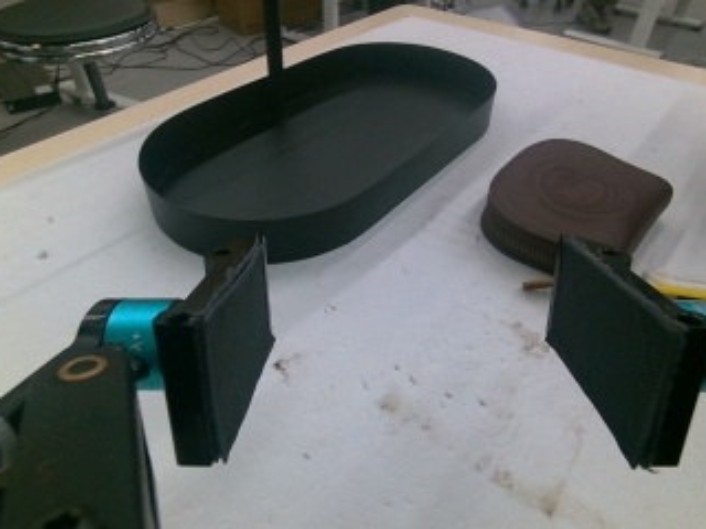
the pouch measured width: 8 cm
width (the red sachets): Not visible
